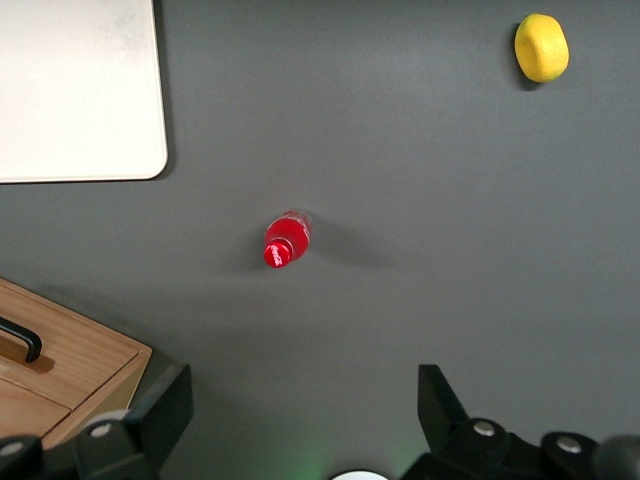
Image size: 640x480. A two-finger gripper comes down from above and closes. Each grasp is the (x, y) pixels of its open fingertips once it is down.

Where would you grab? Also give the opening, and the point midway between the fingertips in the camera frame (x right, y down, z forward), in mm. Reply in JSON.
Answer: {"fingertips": [[250, 249], [313, 239]], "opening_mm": 72, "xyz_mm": [-48, 4, 434]}

